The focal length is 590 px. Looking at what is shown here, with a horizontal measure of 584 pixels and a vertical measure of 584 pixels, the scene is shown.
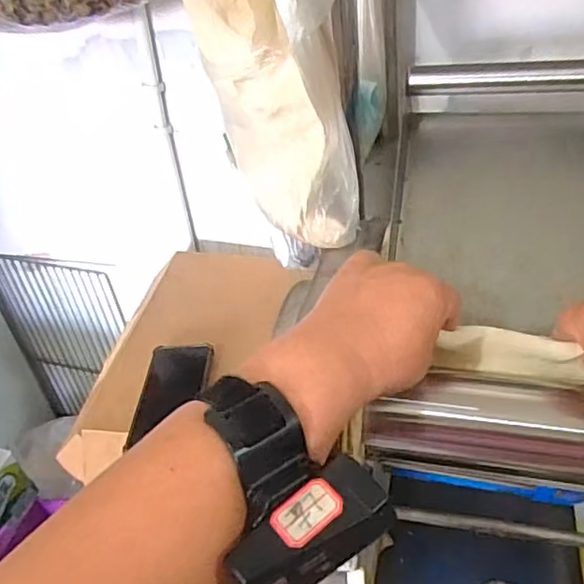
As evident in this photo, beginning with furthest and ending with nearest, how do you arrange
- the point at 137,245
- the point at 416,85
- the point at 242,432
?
the point at 137,245
the point at 416,85
the point at 242,432

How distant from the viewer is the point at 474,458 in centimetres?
40.3

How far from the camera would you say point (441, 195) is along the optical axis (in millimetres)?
483

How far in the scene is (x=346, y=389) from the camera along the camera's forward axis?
0.953 feet

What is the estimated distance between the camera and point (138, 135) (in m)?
0.907

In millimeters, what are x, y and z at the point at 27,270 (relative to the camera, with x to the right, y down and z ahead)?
(-521, -44, 1187)

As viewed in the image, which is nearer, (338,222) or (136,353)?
(338,222)

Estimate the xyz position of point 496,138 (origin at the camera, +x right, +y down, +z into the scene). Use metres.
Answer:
(0.175, -0.131, 0.494)

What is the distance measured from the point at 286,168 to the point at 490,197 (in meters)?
0.169

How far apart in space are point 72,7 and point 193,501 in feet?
1.934

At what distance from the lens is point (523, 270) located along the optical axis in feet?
1.452

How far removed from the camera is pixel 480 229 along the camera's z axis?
1.520 feet

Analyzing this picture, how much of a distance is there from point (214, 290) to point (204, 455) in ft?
2.060

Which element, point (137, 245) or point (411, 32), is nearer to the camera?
point (411, 32)

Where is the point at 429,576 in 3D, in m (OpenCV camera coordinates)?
(0.141, 0.289, 0.596)

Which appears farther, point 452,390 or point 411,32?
point 411,32

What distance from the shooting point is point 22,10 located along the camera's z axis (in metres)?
0.632

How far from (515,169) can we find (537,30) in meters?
0.301

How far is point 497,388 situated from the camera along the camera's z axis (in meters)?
0.390

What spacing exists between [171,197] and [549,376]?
2.383 feet

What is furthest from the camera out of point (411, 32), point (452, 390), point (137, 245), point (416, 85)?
point (137, 245)

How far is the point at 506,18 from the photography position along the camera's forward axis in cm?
67.6

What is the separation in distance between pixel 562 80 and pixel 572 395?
258 millimetres
